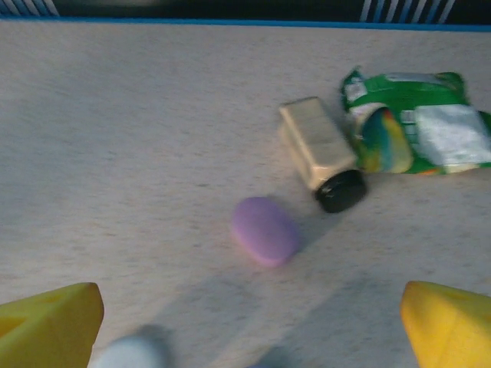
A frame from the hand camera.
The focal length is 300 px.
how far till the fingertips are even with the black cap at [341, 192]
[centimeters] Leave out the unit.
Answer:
14.2
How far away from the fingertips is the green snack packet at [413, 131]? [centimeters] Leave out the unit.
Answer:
25.6
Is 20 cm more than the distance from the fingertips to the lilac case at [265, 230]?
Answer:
yes
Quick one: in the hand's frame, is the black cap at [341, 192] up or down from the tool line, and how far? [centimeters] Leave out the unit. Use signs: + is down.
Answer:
3.6
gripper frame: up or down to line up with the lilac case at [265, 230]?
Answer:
down
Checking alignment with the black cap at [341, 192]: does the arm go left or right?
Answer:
right
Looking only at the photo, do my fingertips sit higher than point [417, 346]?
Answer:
yes
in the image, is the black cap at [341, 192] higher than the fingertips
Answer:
yes
